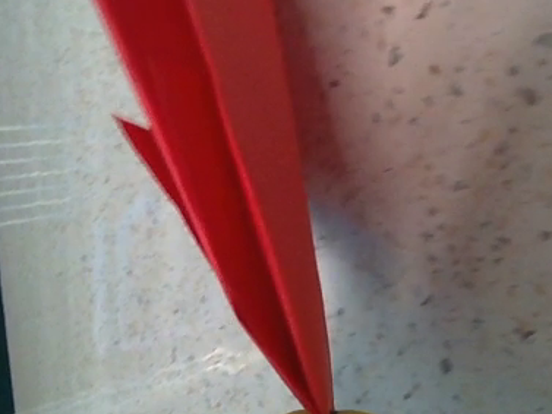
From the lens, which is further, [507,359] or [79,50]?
[79,50]

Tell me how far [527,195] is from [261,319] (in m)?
0.056

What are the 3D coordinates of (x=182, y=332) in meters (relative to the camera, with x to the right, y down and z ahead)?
(-0.040, 0.055, 0.250)

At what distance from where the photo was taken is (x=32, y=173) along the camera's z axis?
427mm

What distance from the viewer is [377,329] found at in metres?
0.145

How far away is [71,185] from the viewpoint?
352mm

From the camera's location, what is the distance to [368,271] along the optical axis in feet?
0.473

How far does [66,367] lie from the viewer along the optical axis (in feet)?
1.472

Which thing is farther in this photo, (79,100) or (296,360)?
(79,100)

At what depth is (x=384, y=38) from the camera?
0.128 metres

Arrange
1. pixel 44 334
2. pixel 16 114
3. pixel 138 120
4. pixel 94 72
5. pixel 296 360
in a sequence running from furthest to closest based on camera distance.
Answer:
pixel 44 334 → pixel 16 114 → pixel 94 72 → pixel 138 120 → pixel 296 360

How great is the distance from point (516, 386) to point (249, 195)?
70mm

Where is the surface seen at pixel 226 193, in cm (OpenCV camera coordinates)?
(-0.8, -0.2, 8.9)

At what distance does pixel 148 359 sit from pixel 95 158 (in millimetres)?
107

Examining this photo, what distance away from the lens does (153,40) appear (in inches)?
3.57

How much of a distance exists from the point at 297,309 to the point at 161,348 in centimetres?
20.0

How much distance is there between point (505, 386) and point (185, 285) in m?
0.151

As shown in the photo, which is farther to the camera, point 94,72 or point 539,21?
point 94,72

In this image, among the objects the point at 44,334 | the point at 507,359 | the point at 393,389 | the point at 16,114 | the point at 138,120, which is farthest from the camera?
the point at 44,334

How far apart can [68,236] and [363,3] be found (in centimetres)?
29.5

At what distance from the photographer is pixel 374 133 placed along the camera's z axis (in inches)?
5.33

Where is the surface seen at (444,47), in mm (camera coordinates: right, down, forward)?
(34, -32, 115)

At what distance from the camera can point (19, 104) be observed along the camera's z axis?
0.423 m
